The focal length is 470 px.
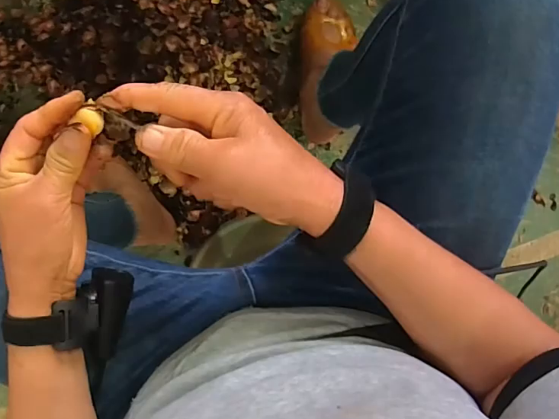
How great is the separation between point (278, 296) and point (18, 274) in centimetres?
21.2

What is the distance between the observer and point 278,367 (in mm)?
291

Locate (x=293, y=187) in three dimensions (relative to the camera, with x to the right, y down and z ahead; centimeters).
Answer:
(0.8, -1.2, 26.6)

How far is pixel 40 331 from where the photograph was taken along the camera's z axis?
277mm

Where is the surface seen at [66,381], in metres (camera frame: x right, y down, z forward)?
(-0.151, 0.121, 0.293)

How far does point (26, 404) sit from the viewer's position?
275mm

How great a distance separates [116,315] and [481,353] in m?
0.274

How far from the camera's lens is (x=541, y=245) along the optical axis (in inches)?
33.26

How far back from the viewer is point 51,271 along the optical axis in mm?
272

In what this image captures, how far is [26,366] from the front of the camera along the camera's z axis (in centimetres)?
27.6

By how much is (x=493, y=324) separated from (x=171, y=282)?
0.894 ft

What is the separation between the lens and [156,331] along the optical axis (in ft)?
1.267

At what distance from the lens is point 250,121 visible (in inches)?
10.44

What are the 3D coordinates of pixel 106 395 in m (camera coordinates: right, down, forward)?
(-0.152, 0.165, 0.374)

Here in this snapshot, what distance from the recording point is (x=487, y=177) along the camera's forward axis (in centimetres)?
31.5
